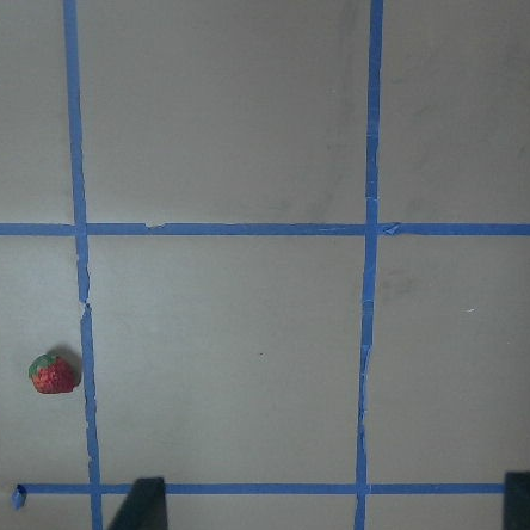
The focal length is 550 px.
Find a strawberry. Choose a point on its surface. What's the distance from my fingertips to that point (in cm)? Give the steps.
Where the fingertips would meet: pixel (331, 488), depth ≈ 16.0 cm
Strawberry: pixel (53, 376), depth ≈ 45.9 cm
Ahead = object depth − fingertip depth = 45.9 − 16.0 = 29.9 cm
Right of the fingertips ≈ -20.8 cm
Down from the fingertips ≈ 1.5 cm
Straight-line distance = √(ahead² + right² + down²) = √(29.9² + (-20.8)² + 1.5²) = 36.5 cm
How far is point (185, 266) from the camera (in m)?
0.471
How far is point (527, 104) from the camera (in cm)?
45.1
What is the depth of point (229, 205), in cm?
46.3
